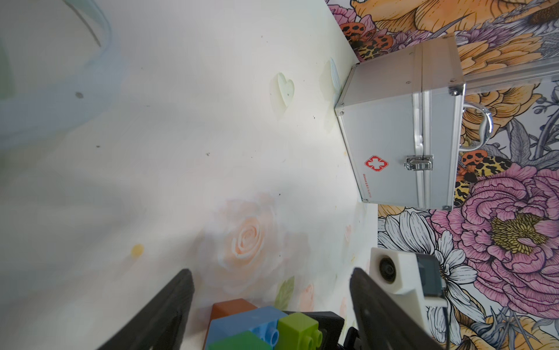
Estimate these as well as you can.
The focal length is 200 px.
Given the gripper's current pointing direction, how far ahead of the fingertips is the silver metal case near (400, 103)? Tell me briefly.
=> 23.3 centimetres in the pointing direction.
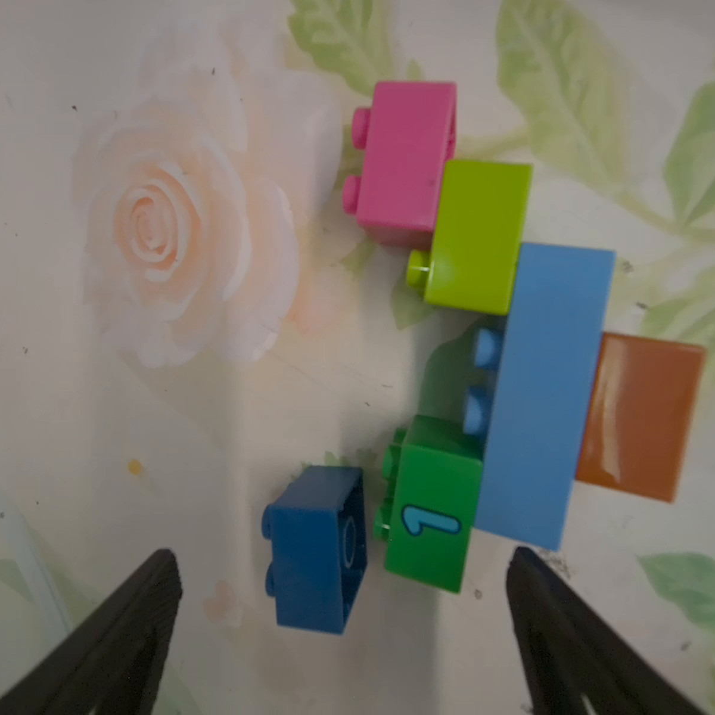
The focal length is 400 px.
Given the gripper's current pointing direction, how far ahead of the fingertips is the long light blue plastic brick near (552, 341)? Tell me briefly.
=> 1.9 centimetres in the pointing direction.
